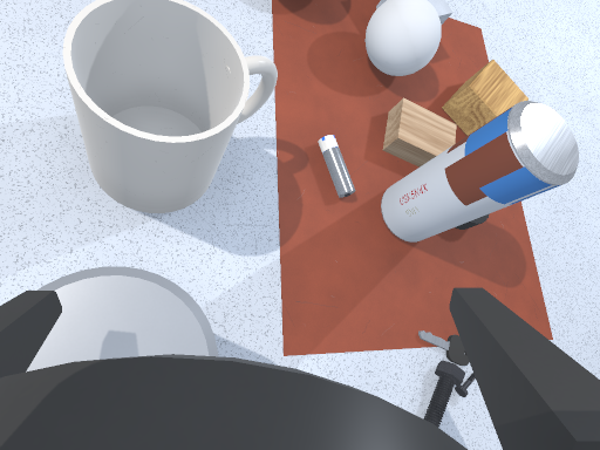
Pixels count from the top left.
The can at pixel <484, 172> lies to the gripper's right.
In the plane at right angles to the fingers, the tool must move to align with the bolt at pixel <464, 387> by 14 cm to the right and 19 cm down.
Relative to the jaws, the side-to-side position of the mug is 8 cm to the left.
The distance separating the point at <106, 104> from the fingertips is 20 cm.
